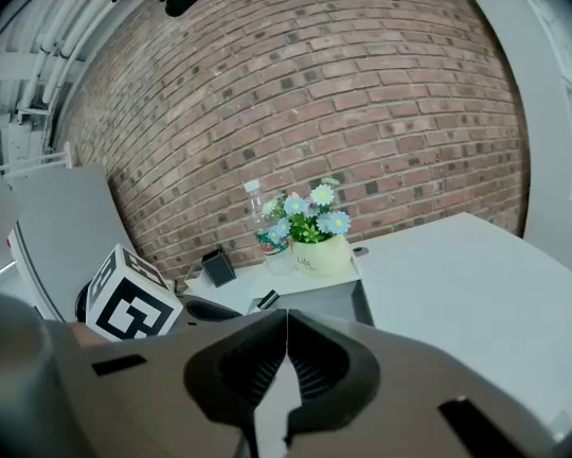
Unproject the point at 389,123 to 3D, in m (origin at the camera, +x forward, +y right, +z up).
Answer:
(0.410, 0.332, 0.346)

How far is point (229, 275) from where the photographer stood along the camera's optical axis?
1.901 ft

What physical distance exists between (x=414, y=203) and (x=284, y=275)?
1.716 feet

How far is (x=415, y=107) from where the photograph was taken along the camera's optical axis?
14.50 inches

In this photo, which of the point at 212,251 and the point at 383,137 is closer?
the point at 383,137

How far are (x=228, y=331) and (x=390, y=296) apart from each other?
1.127 ft

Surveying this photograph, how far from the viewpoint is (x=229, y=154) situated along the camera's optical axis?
524 mm

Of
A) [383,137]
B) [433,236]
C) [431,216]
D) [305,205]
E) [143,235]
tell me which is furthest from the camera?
[143,235]

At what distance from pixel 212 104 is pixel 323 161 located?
1.476ft

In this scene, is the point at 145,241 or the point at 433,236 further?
the point at 145,241

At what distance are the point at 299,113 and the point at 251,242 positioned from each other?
0.492 metres

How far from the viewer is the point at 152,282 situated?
0.117m

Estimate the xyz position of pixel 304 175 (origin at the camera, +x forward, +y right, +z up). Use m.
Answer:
(0.516, 0.061, 0.178)

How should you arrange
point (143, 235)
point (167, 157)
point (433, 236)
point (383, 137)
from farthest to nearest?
point (143, 235) → point (167, 157) → point (383, 137) → point (433, 236)

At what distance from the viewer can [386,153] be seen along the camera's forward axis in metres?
0.446

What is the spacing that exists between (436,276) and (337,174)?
404mm

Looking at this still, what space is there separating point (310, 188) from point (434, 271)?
430 millimetres

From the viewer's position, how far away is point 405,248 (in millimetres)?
403

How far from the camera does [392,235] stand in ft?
1.603

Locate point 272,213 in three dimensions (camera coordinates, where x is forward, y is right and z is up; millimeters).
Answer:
(319, -27, 31)

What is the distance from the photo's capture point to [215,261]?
21.76 inches

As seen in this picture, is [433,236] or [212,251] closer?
[433,236]

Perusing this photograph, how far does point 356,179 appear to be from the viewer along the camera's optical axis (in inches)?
19.42
